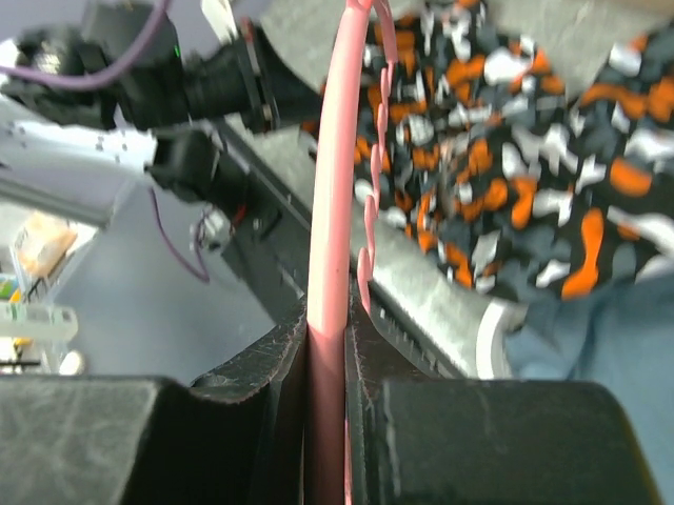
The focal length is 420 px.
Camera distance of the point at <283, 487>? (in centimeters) 8
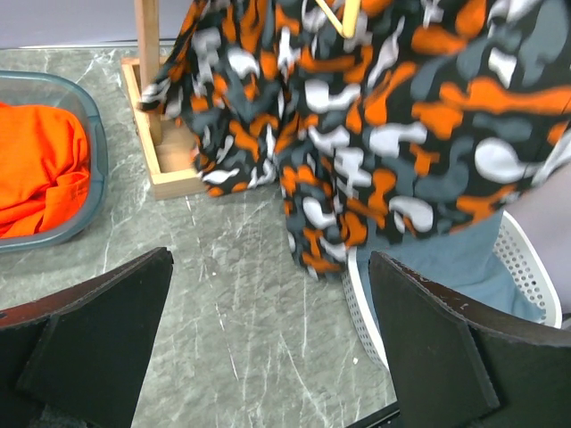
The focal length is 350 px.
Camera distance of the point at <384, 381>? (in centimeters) 51
